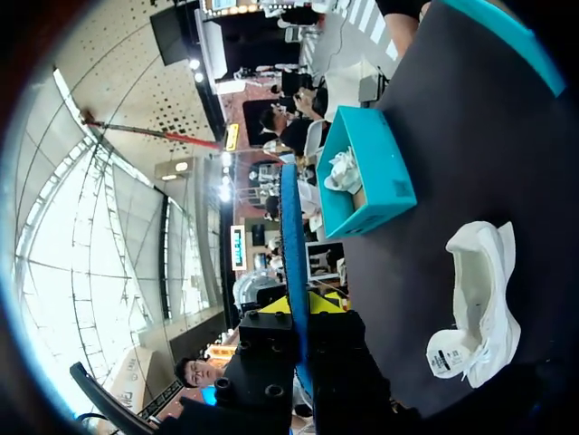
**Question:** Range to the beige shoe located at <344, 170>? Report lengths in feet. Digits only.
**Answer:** 2

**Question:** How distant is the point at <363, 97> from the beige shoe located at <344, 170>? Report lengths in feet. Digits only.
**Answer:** 3

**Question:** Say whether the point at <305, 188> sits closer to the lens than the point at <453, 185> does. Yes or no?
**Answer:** no

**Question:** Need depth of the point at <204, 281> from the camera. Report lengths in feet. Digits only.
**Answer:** 21

